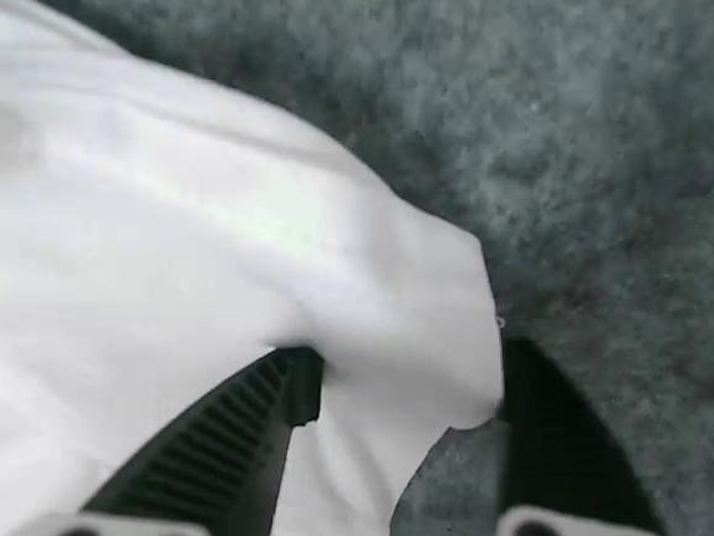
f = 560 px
How far into the scene is the point at column 209, row 5, counting from the camera in cm?
=> 8.8 centimeters.
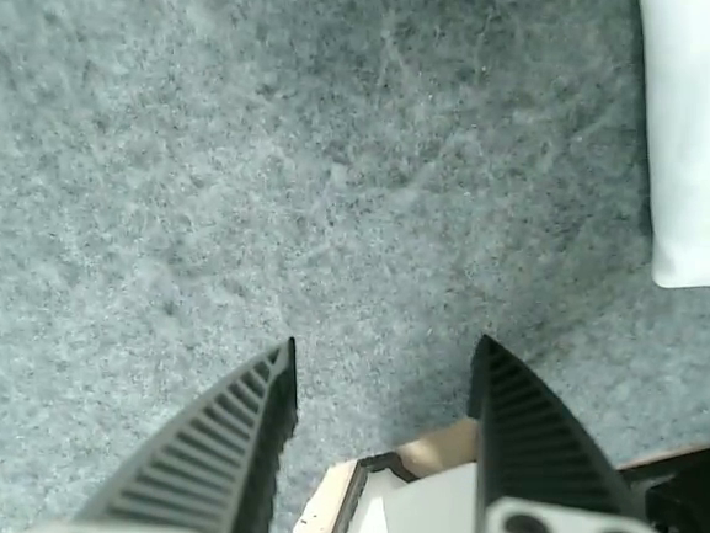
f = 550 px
How far into the scene is the point at column 230, row 57, counting from the camera in cm?
=> 15.6 centimeters.
